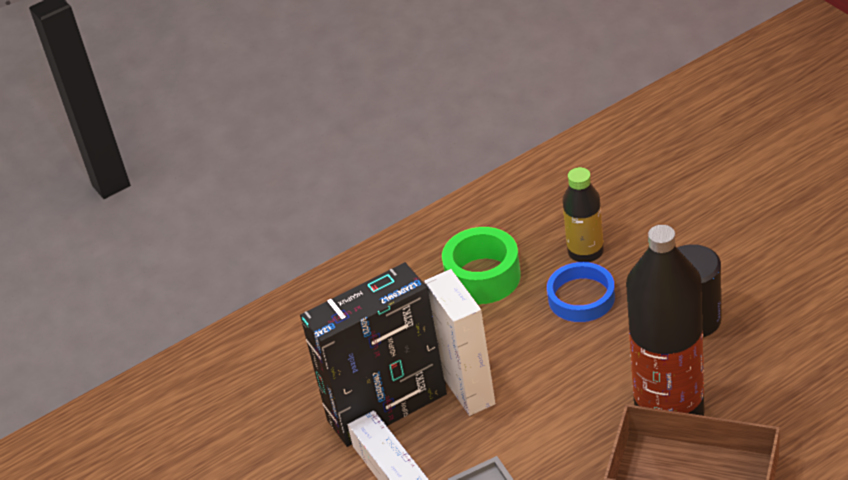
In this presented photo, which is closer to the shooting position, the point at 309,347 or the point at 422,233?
the point at 309,347

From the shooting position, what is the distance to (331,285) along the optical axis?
235.8cm

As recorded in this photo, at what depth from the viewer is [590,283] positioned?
2.294 m

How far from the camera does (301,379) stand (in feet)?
7.326

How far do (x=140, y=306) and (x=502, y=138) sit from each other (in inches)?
34.30

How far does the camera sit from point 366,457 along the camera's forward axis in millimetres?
2092

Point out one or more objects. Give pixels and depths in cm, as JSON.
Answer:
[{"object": "bottle", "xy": [582, 217], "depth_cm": 226.6}, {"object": "box", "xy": [375, 350], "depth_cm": 205.9}]

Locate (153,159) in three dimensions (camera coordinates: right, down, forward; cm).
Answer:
(-61.3, -18.2, 375.8)

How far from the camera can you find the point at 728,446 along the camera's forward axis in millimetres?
2048

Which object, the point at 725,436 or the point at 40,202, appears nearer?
the point at 725,436

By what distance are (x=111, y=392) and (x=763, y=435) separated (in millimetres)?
874

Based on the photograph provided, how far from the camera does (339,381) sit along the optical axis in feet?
6.748

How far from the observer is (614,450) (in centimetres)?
200.7

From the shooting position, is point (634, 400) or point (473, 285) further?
point (473, 285)

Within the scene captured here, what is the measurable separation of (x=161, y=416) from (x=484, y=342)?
46.2 centimetres

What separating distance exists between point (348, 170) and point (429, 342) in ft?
5.164

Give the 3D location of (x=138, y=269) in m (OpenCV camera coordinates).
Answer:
(-0.601, 0.062, 3.495)

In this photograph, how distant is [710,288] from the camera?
6.998 feet
